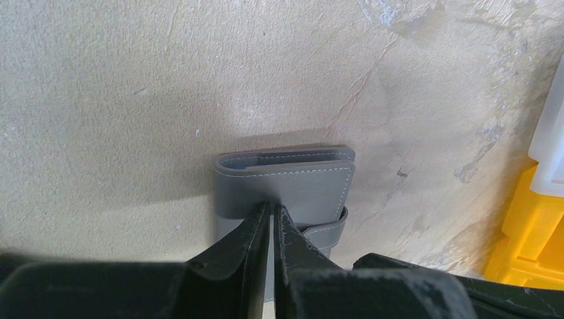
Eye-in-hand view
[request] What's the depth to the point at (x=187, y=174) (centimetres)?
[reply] 14.0 cm
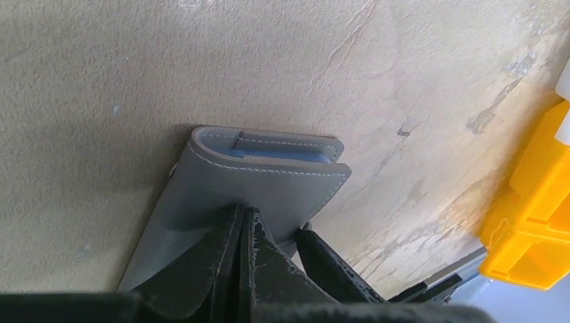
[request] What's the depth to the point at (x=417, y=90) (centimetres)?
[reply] 19.5 cm
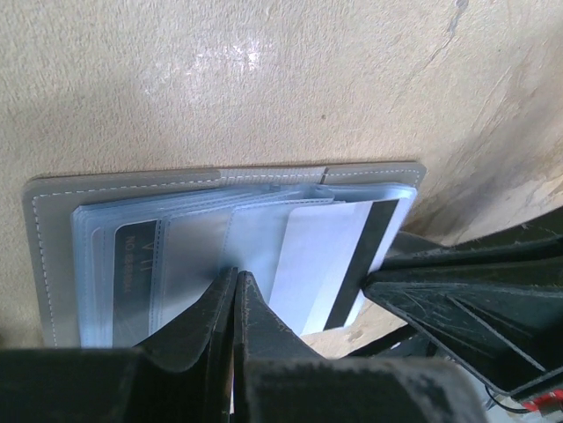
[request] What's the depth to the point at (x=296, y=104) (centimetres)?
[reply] 12.7 cm
